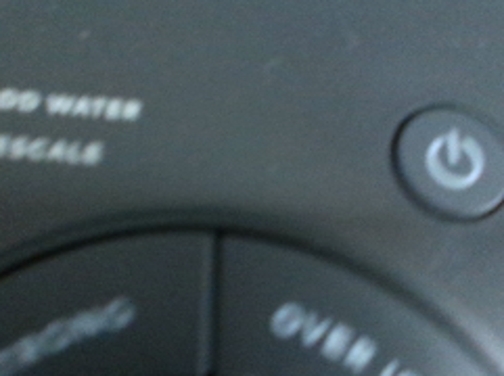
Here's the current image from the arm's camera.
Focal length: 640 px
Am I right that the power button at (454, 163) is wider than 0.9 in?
No
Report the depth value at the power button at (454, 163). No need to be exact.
Roughly 6 cm
